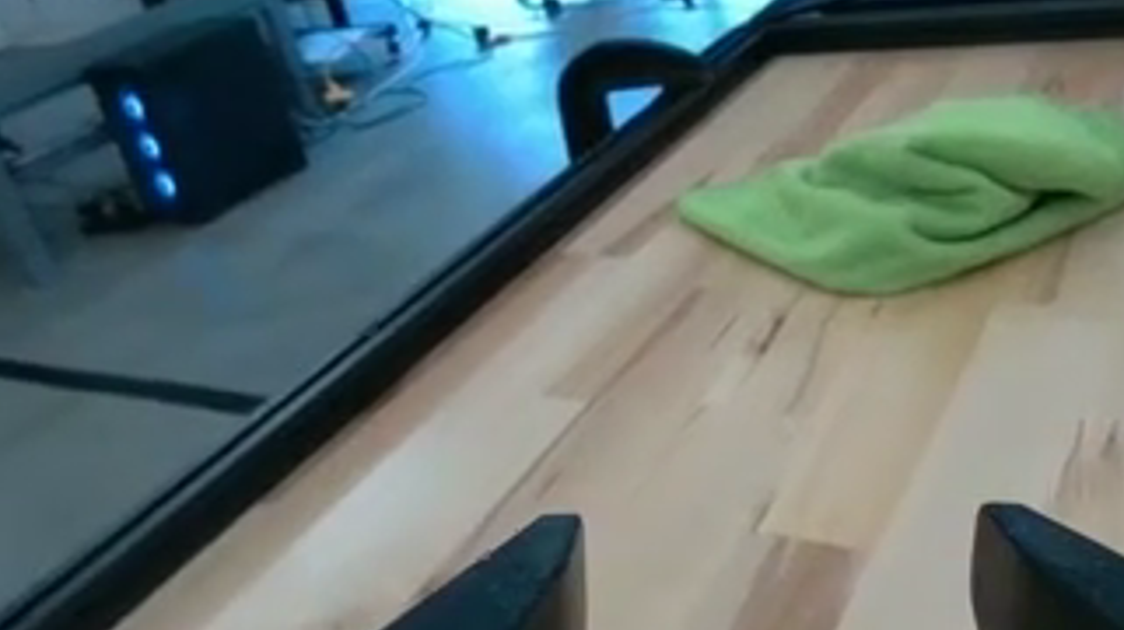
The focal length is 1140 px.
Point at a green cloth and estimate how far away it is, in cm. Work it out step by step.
Position in the image: (933, 194)
Edges: (903, 119), (959, 274)
Apparent size = sqrt((959 - 903)^2 + (274 - 119)^2) = 165 px
Real size ≈ 6.8 cm
Distance = focal length * real size / apparent size = 1140 * 6.8 / 165 = 47.0 cm
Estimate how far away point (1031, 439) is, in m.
0.361
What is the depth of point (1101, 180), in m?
0.464
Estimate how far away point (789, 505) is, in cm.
35.6
